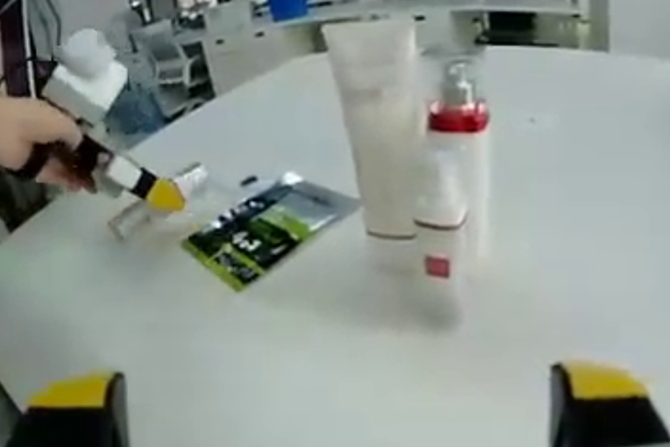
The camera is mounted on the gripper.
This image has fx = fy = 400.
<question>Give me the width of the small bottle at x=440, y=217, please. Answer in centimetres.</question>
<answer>It's about 2.8 cm across.</answer>
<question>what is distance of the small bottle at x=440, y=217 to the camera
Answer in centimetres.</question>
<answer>Looks like 21.2 cm.</answer>
